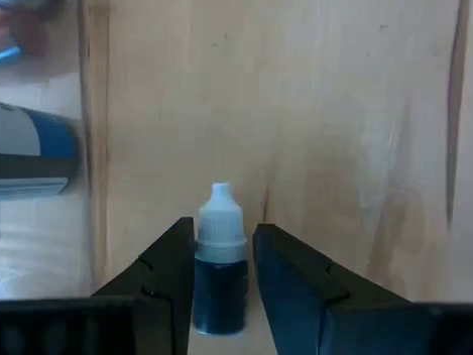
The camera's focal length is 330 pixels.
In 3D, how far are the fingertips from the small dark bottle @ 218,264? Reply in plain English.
The Euclidean distance from the gripper fingertips to the small dark bottle @ 218,264 is 1.3cm.
